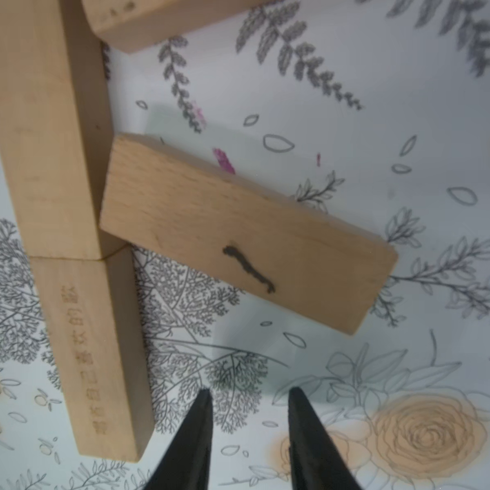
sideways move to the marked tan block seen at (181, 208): 17 mm to the left.
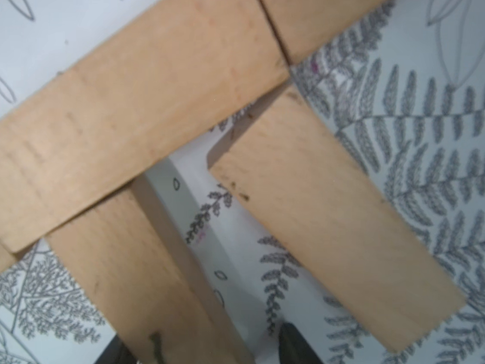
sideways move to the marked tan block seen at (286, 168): 18 mm to the right.
